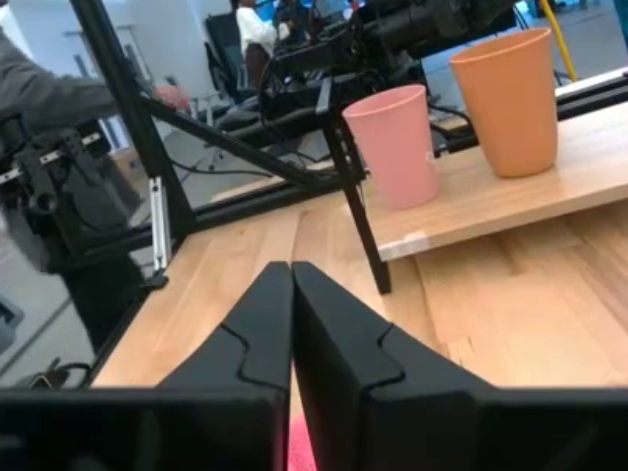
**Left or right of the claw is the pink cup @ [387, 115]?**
right

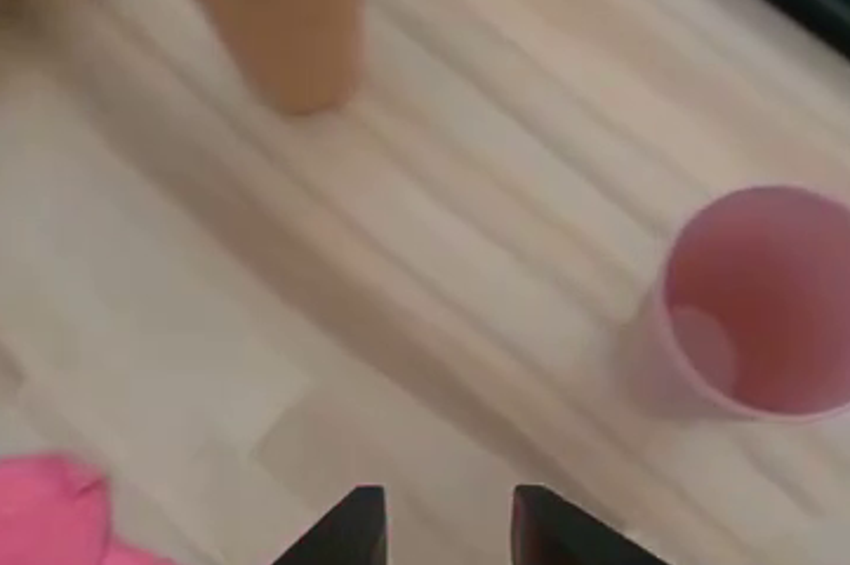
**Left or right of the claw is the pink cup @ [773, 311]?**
right

